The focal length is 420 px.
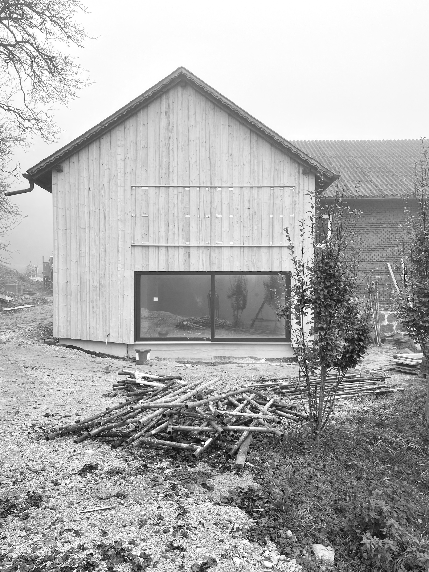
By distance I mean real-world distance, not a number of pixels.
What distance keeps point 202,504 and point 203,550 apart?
69 cm

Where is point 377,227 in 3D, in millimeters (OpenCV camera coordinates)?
(7004, -2523, 17938)

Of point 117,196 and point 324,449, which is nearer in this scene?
point 324,449

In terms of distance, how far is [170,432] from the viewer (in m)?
5.84

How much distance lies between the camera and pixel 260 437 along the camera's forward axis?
20.4ft

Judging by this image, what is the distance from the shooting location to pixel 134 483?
486 centimetres

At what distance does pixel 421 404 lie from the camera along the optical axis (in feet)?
27.2

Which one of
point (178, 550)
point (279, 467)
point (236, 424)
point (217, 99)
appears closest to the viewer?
point (178, 550)

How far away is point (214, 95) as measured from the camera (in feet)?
42.8

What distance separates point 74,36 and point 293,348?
52.3 ft

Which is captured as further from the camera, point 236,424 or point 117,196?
point 117,196

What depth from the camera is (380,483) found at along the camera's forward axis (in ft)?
16.3

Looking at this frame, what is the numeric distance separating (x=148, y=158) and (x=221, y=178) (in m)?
2.44

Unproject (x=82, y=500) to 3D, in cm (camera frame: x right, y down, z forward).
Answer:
(-141, 230, 448)

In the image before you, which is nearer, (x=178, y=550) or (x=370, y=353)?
(x=178, y=550)

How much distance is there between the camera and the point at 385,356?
47.1 ft

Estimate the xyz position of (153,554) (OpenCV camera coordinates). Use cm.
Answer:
(-53, 235, 366)

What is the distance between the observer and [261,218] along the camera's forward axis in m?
13.4

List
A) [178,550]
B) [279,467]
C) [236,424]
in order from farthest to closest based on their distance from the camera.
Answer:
[236,424]
[279,467]
[178,550]

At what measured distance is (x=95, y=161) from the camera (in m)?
13.5

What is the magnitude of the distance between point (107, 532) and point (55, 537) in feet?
1.52

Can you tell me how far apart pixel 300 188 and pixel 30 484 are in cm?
1129

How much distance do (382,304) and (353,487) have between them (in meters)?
14.2
